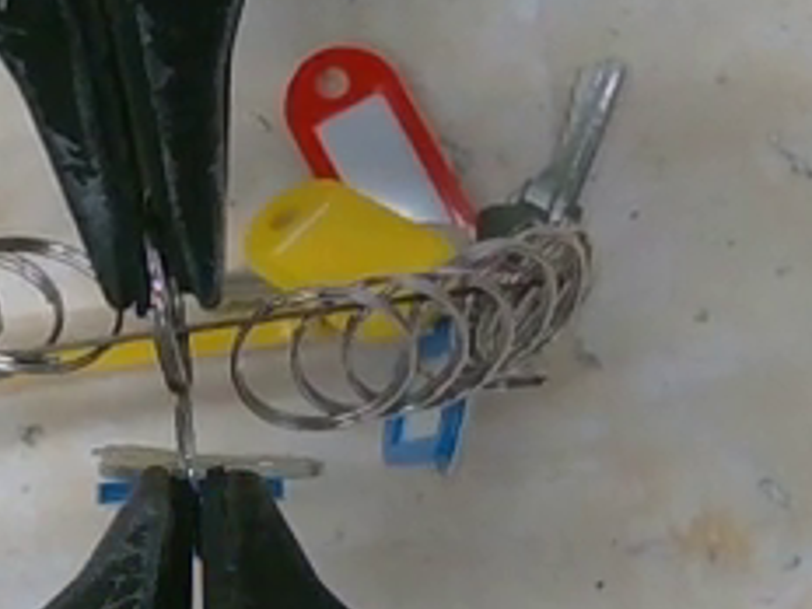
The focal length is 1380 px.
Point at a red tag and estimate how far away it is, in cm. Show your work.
Location: (351, 110)
Edge pixels: (315, 53), (411, 219)
Size in pixels = √((411 - 315)² + (219 - 53)²) = 192 px
Real size ≈ 3.5 cm
Depth = focal length · real size / size in pixels = 1380 · 3.5 / 192 = 25.2 cm
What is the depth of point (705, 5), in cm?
25.5
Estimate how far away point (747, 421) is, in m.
0.250
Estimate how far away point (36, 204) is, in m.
0.249
